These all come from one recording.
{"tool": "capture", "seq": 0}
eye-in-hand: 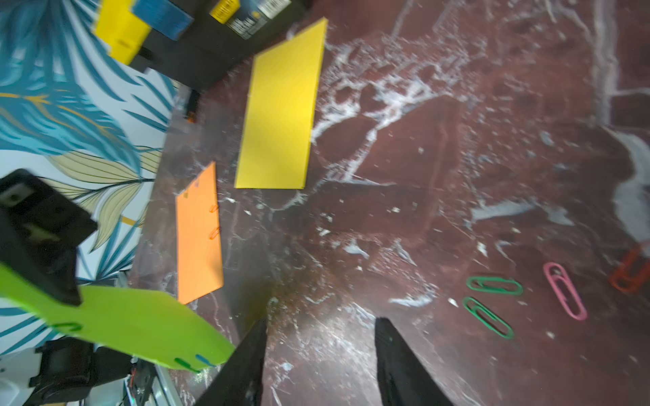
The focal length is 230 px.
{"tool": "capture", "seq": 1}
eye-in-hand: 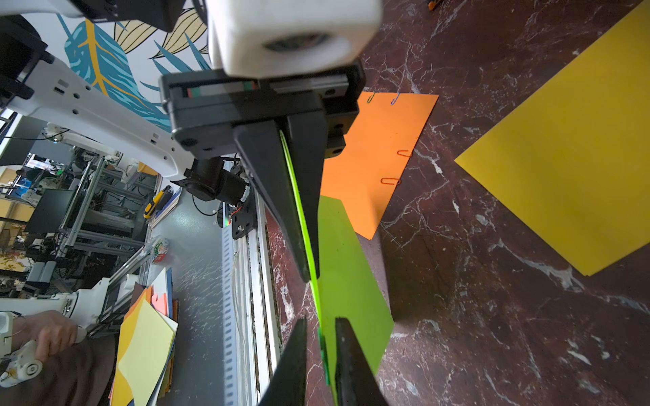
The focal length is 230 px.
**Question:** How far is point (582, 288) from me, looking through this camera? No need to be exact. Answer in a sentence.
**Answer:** The distance between the lens and point (582, 288) is 187 mm.

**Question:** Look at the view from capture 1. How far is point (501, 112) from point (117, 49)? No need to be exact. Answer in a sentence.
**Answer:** A string stretched from point (501, 112) to point (117, 49) would measure 762 mm.

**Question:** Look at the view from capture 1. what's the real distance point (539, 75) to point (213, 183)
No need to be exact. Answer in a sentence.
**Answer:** The Euclidean distance from point (539, 75) to point (213, 183) measures 490 mm.

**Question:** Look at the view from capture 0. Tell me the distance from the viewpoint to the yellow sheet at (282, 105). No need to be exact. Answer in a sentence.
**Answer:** The distance from the camera to the yellow sheet at (282, 105) is 324 mm.

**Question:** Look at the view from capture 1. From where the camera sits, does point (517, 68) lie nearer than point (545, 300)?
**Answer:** No.

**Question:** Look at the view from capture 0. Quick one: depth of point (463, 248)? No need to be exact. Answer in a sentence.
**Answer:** Measured from the camera, point (463, 248) is 164 mm away.

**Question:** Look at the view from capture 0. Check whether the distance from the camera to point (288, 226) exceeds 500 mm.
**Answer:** No.

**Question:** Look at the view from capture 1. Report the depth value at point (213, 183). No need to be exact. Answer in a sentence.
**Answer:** Along the camera's viewing axis, point (213, 183) is 433 mm out.

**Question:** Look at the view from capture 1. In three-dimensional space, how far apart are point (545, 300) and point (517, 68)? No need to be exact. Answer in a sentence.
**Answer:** The Euclidean distance from point (545, 300) to point (517, 68) measures 240 mm.

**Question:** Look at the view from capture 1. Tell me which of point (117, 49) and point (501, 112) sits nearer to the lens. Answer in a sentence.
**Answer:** Depth-wise, of point (117, 49) and point (501, 112), the nearer is point (501, 112).

